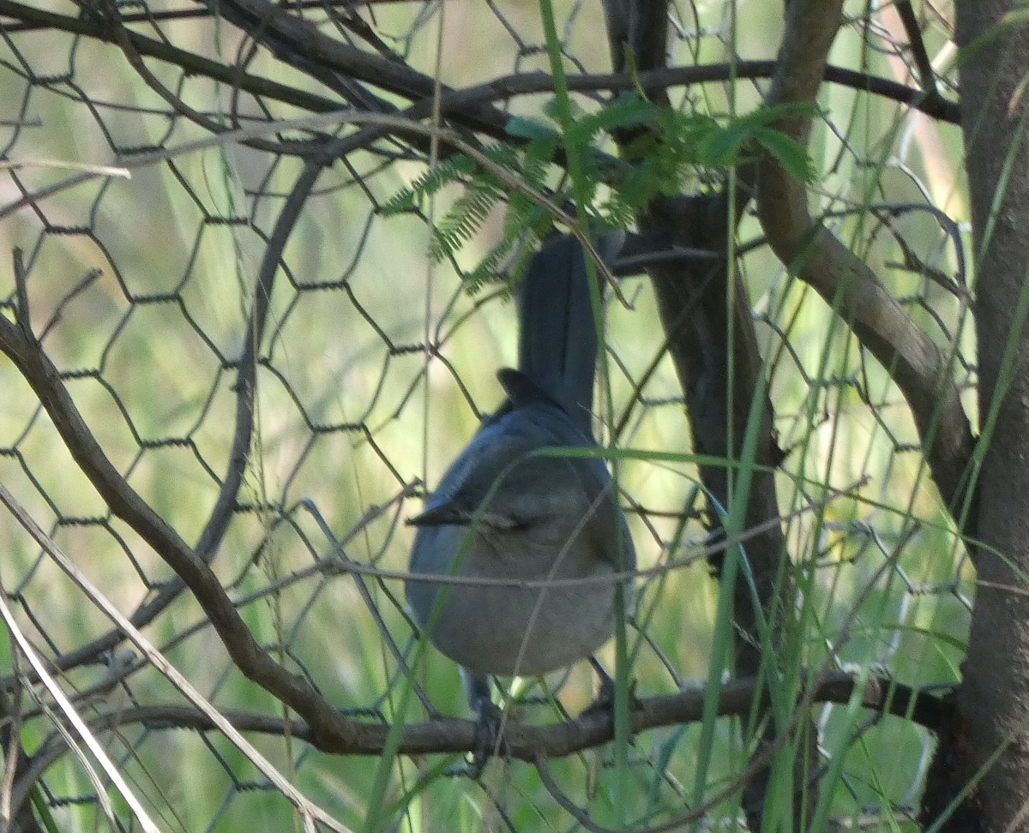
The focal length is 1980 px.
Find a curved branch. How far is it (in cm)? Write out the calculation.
Pixel: (528, 736)
Opposite edges: (38, 751), (946, 700)
Apparent size = √((946 − 38)² + (751 − 700)²) = 909 px
True size ≈ 26.5 cm
Depth = focal length × true size / apparent size = 1980 × 26.5 / 909 = 57.7 cm
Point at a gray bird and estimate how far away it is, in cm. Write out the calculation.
Pixel: (526, 504)
Opposite edges: (489, 718), (571, 241)
Apparent size = √((571 − 489)² + (718 − 241)²) = 484 px
True size ≈ 16.2 cm
Depth = focal length × true size / apparent size = 1980 × 16.2 / 484 = 66.3 cm
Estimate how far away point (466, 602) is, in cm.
65.0
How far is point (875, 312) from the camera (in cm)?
58.0
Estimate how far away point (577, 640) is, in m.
0.649
